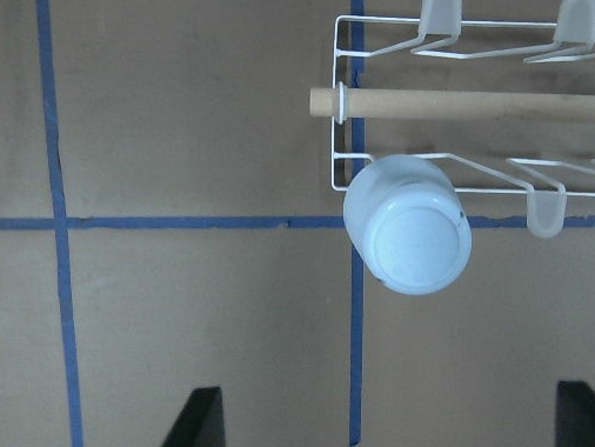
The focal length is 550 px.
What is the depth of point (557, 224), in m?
0.29
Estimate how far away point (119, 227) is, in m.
0.44
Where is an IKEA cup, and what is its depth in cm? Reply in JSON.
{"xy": [407, 226], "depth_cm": 28.2}
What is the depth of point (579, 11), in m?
0.27
